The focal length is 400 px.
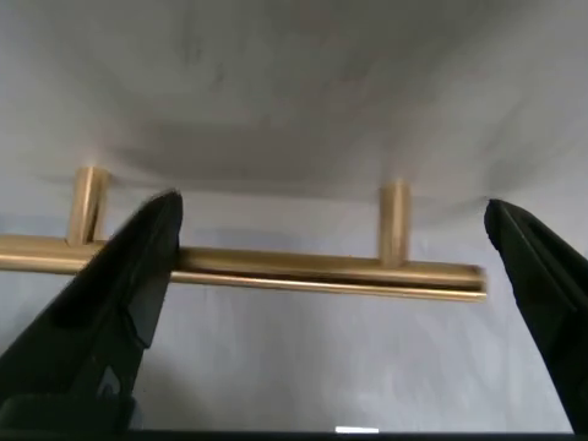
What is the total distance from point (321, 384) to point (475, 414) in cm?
20.5

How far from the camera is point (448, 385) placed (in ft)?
1.706

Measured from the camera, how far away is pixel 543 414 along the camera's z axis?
0.509m

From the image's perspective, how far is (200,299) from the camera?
1.777ft

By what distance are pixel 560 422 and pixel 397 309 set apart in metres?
0.241

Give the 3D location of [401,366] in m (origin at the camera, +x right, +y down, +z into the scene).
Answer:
(0.142, 0.194, 0.525)

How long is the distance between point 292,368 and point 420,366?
17.0 cm

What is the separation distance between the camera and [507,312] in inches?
21.01

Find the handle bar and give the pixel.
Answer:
(284,266)

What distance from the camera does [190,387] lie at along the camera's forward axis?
1.711 ft

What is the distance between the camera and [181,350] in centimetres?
53.0

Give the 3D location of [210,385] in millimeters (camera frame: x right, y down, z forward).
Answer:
(-107, 212, 521)

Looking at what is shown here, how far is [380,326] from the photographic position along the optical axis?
0.533 meters

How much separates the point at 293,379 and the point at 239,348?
8.1 centimetres

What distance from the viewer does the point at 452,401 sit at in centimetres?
51.7
